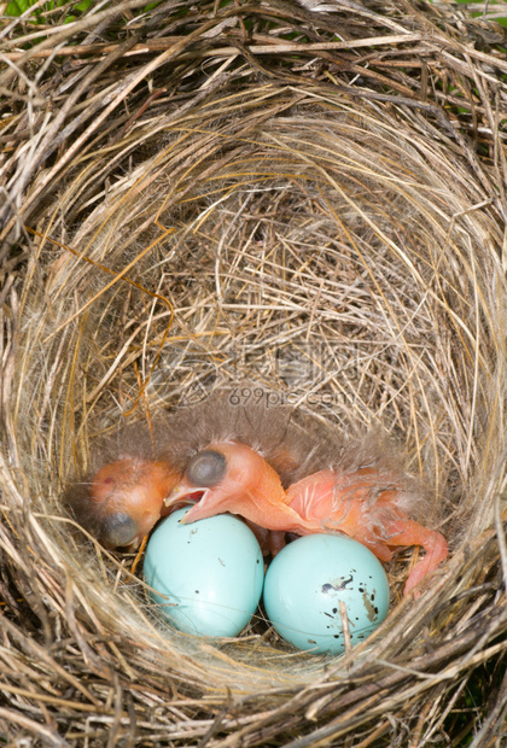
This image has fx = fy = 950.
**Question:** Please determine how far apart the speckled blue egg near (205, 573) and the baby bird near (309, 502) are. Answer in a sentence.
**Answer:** The Euclidean distance from the speckled blue egg near (205, 573) to the baby bird near (309, 502) measures 2 centimeters.

